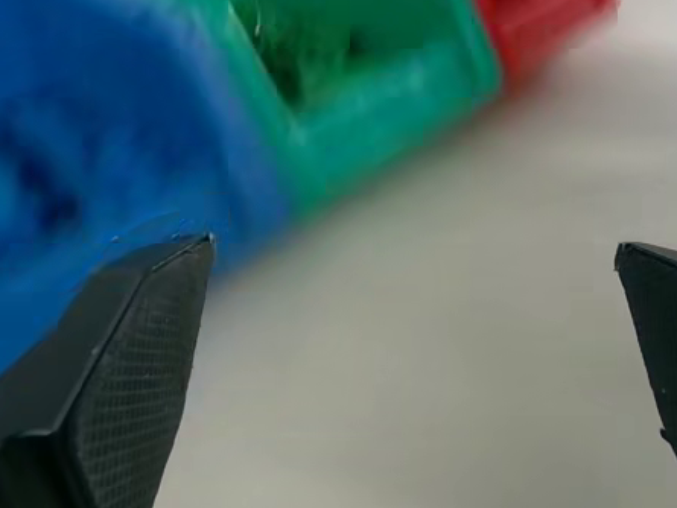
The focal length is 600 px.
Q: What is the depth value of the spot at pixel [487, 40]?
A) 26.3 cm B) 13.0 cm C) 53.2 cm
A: A)
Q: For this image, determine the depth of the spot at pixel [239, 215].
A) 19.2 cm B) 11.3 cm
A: A)
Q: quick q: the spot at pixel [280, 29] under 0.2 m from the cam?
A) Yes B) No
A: B)
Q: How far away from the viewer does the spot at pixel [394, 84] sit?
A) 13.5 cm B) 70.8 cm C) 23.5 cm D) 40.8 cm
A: C)
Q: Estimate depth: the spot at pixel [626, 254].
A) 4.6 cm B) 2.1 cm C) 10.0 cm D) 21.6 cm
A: C)
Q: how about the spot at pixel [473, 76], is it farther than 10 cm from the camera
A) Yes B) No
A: A)
